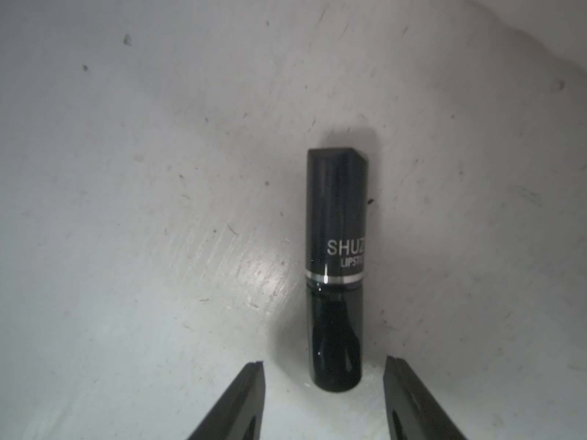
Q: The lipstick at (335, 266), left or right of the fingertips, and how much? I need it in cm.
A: 0.5 to the right
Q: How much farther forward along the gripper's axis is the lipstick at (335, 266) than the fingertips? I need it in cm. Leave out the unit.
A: 0.7
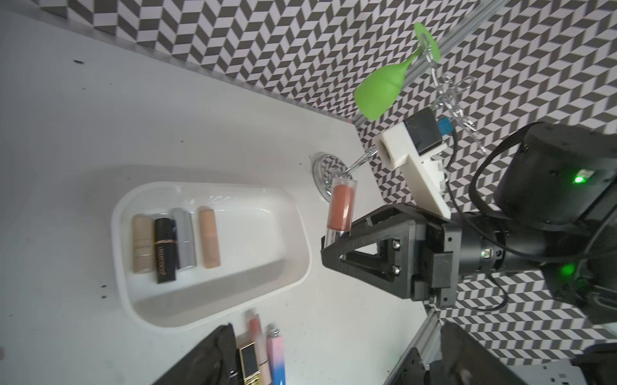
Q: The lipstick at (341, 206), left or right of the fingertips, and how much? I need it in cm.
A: 1.2 to the right
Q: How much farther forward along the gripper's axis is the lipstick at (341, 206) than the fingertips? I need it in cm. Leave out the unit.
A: 10.4
